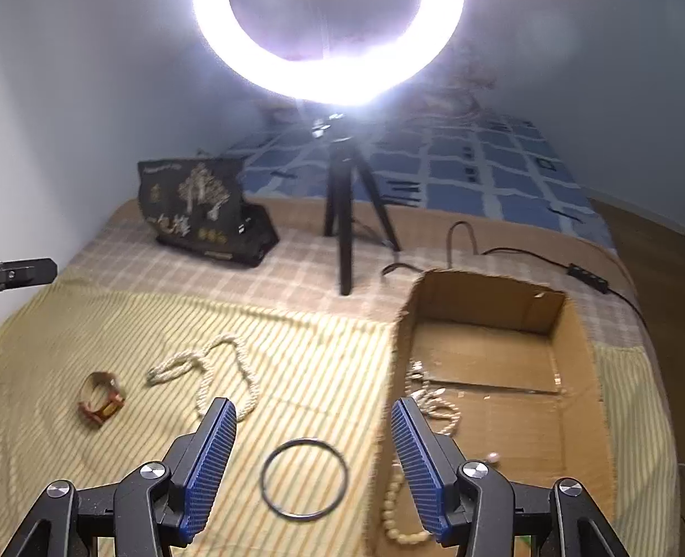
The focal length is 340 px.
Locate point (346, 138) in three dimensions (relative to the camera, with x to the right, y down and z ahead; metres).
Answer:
(0.006, -0.153, 0.348)

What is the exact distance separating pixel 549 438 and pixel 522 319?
128 mm

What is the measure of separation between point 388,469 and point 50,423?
373mm

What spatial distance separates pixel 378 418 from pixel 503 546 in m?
0.232

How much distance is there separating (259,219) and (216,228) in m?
0.058

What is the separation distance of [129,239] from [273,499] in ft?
1.737

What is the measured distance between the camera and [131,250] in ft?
1.673

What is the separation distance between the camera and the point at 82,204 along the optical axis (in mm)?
527

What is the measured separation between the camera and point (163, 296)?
407 mm

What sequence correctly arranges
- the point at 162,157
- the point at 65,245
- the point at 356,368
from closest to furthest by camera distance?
the point at 356,368 < the point at 65,245 < the point at 162,157

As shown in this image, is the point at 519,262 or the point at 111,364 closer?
the point at 111,364

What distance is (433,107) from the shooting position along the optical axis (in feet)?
3.108

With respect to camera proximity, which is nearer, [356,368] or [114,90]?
[356,368]

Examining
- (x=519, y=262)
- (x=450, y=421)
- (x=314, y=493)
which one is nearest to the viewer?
(x=314, y=493)

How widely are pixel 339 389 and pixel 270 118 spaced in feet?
3.512

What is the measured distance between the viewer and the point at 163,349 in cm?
33.9

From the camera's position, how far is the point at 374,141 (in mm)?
870

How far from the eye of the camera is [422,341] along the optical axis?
0.323 meters

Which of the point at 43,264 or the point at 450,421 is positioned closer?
the point at 43,264

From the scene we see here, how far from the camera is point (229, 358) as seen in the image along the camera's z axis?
1.072 feet

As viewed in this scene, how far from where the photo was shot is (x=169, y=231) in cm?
47.3

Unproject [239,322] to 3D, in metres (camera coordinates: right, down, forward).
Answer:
(-0.115, 0.048, 0.365)

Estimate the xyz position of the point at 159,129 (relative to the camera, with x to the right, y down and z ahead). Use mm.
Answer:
(-434, -381, 691)
